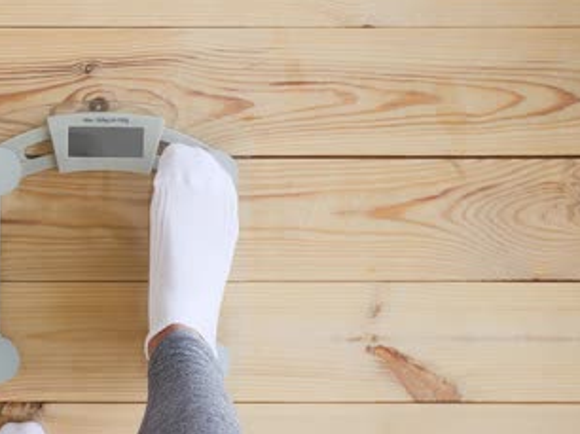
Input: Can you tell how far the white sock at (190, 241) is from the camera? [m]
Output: 1.53
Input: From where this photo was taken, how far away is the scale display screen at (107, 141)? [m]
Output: 1.53
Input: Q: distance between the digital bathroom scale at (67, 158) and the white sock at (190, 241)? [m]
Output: 0.16
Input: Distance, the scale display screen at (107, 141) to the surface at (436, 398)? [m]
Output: 0.48
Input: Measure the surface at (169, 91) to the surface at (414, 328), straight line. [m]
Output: 0.39
